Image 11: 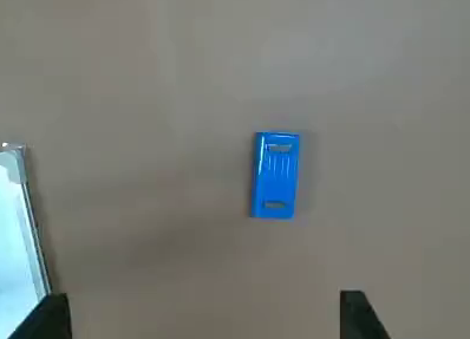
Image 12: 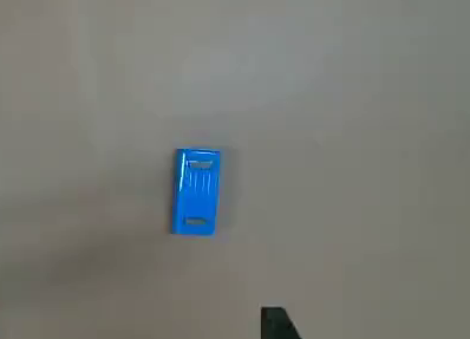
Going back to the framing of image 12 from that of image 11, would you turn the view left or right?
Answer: right
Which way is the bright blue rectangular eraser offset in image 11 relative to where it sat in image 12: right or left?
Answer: right
